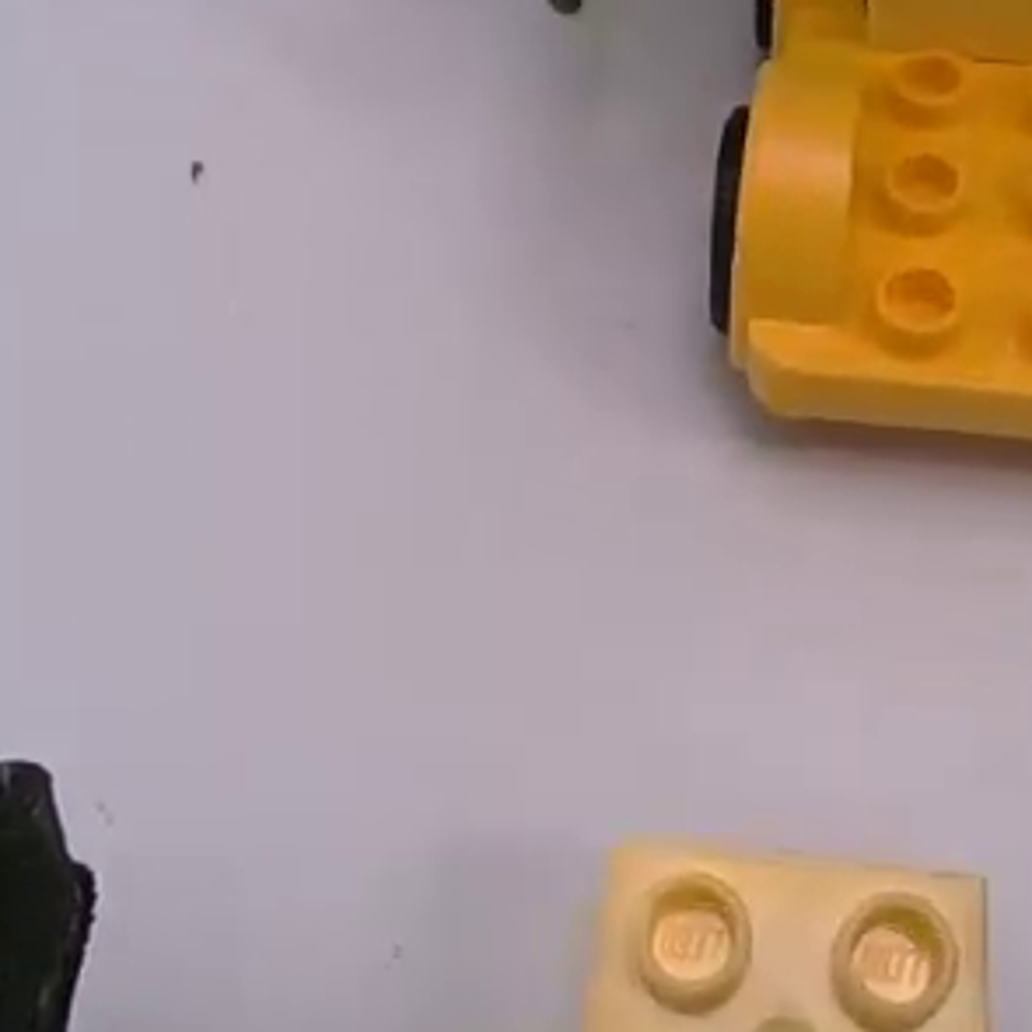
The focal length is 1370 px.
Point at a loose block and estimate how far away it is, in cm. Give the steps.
Location: (788, 1026)
Opposite edges: (582, 1011), (988, 1011)
Span in pixels = 988 - 582 = 406 px
Actual span ≈ 3.2 cm
Distance = focal length × actual span / span in pixels = 1370 × 3.2 / 406 = 10.8 cm
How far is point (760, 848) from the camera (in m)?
0.135
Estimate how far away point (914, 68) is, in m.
0.161
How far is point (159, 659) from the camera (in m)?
0.146
